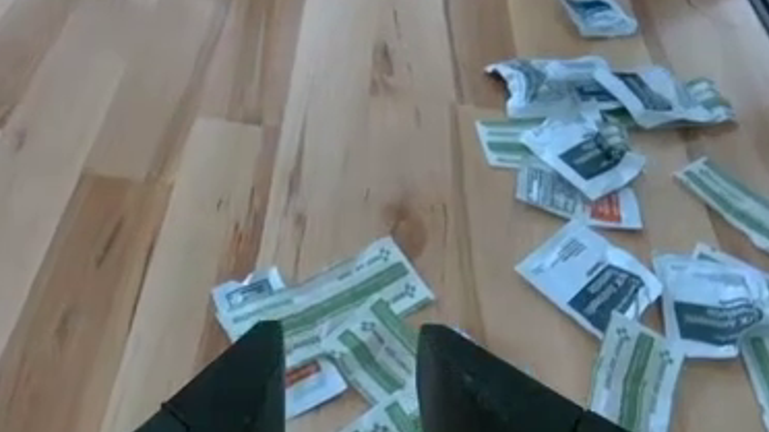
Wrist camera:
**What vertical direction in the picture is the small white packet at column 590, row 278 from the white-grey packet at column 604, row 21, up or down? Format: JSON**
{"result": "down"}

**Is the small white packet at column 590, row 278 narrow enough for the robot's fingers, which open to 2.6 centimetres? Format: JSON**
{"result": false}

**which way should the small white packet at column 590, row 278 move sideways to be horizontally centered in the image? one word please. Format: JSON**
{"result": "left"}

**Camera stays still; the white-grey packet at column 604, row 21 moves. Right or left to be horizontally centred? Format: JSON**
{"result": "left"}

